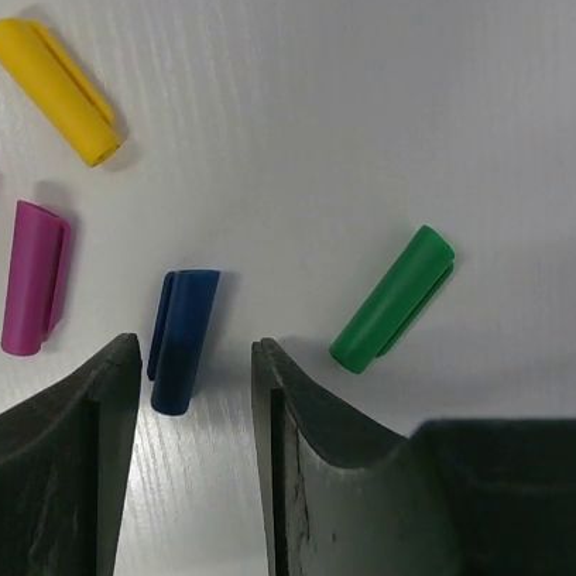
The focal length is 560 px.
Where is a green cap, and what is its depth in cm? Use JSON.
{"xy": [424, 264], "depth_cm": 14.0}
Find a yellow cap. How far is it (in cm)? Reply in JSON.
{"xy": [41, 67], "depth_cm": 13.7}
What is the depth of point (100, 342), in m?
0.159
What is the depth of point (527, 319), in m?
0.150
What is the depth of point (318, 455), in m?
0.071
